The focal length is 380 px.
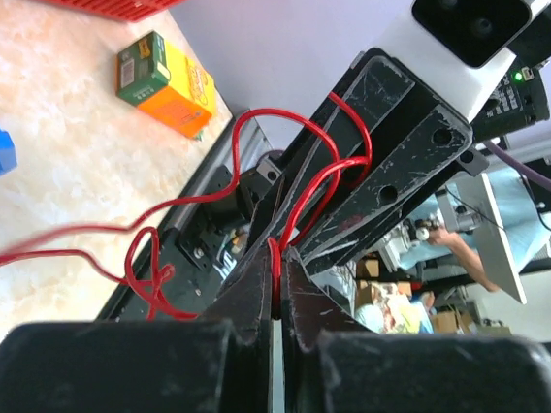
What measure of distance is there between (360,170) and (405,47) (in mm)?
63

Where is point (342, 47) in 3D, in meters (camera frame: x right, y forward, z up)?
(0.124, 0.693, 0.293)

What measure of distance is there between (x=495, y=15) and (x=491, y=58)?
0.020 meters

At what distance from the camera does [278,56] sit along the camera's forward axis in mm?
725

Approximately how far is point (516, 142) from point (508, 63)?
705mm

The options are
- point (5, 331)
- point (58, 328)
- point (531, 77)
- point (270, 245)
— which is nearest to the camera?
point (58, 328)

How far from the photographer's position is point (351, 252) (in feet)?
0.676

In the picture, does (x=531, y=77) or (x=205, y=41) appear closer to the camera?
(x=531, y=77)

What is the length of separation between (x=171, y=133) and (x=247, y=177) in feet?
0.480

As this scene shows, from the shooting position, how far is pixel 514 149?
2.522ft

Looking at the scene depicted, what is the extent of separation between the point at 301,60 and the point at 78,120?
0.446 m

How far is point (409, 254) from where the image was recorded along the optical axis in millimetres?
1591

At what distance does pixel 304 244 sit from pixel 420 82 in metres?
0.088

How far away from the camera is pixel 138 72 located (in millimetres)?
467

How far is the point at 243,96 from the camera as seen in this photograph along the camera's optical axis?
0.791 m

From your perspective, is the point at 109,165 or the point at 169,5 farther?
the point at 169,5

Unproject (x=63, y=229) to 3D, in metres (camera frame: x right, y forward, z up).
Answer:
(-0.206, 0.366, -0.022)

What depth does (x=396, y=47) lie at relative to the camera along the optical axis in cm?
17.8

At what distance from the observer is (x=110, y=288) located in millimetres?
393

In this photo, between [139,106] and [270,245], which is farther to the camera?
[139,106]

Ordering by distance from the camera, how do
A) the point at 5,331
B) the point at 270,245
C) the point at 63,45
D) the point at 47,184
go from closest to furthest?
the point at 270,245
the point at 5,331
the point at 47,184
the point at 63,45

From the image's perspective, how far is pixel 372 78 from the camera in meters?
0.165

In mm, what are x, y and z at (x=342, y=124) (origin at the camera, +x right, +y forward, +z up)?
(30, 169, 36)
